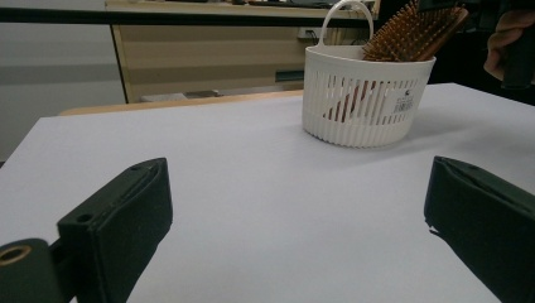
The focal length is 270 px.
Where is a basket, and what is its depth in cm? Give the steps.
Location: (361, 94)
Endpoints: (305, 57), (419, 100)
Apparent size = √((419 − 305)² + (100 − 57)²) = 122 px
Physical size ≈ 14.0 cm
Distance from the camera = focal length × physical size ÷ apparent size = 270 × 14.0 ÷ 122 = 31.0 cm
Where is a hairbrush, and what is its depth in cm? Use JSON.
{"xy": [415, 33], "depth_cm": 33.8}
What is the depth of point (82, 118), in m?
0.371
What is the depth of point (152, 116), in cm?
38.6
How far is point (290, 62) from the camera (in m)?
1.609
